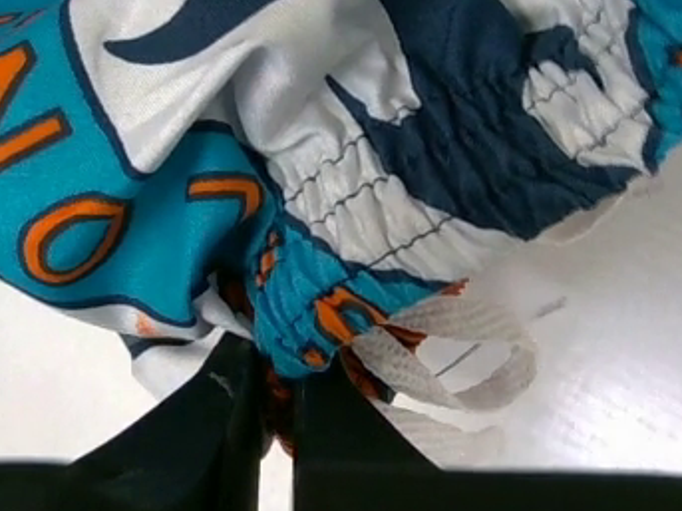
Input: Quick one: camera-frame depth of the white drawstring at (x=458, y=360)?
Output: 19.2 centimeters
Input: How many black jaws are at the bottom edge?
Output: Two jaws
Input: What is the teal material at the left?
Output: Fabric
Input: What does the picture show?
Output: A black gripper is at a bunched teal, white, navy and orange garment with a gathered elastic edge and a white loop, on a pale surface.
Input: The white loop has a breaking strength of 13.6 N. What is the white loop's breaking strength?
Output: The white loop's breaking strength is 13.6 N.
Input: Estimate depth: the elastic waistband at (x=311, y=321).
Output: 10.5 centimeters
